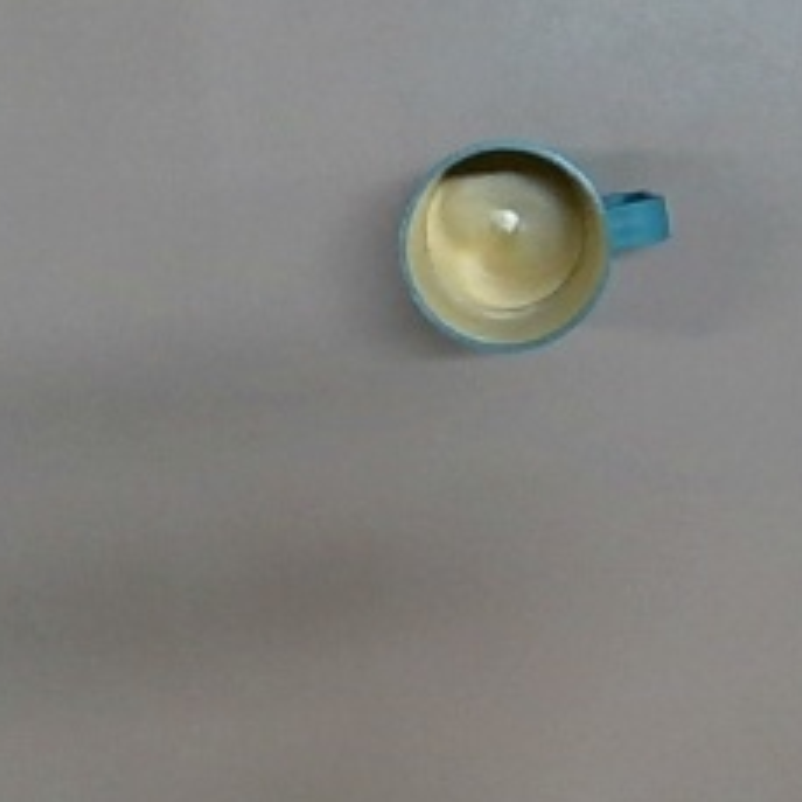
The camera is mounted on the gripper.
If you subtract the horizontal image position of the cup from that of the handle, measured from the left edge, is the result positive?
yes

With only leftward moves allowed in the camera's view, which of the cup or the handle should be moved to close the gap between them?
the handle

